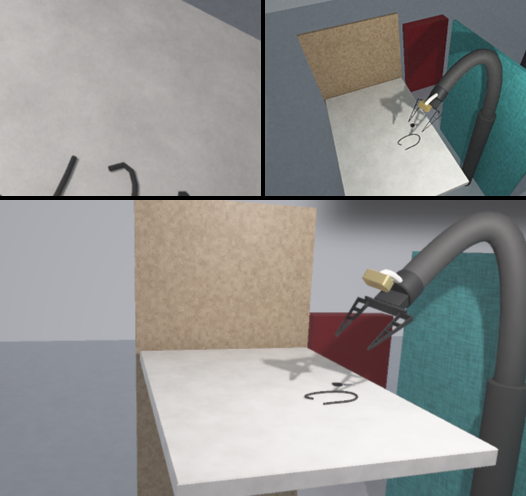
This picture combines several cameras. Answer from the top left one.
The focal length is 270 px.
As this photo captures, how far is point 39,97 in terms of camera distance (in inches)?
10.45

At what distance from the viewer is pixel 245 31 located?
75.42 inches

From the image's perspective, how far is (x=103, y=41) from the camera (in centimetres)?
34.1

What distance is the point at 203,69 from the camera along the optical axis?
0.369 meters

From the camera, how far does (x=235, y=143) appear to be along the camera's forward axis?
314 millimetres

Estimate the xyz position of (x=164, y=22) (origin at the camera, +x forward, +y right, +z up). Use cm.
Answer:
(40.0, 4.5, 10.4)

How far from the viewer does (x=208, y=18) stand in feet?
1.441

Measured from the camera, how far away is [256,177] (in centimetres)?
29.7

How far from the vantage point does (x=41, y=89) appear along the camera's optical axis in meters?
0.271

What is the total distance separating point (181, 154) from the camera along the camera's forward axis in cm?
28.2
